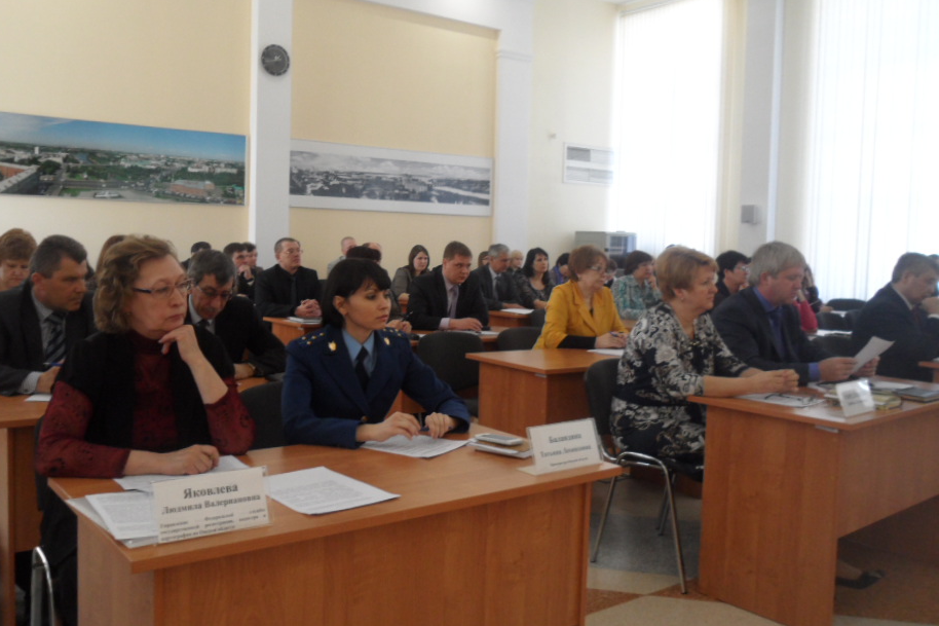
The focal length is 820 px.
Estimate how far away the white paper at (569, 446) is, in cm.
203.9
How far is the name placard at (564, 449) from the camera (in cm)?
203.9
